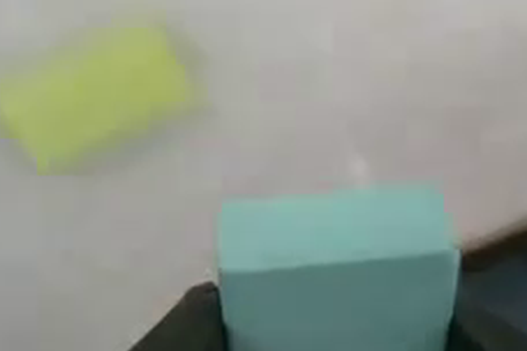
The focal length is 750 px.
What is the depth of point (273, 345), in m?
0.096
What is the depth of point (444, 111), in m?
0.314
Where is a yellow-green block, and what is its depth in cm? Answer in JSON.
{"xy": [98, 93], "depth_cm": 25.4}
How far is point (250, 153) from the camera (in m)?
0.300
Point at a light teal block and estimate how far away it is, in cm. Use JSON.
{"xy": [333, 269], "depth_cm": 8.9}
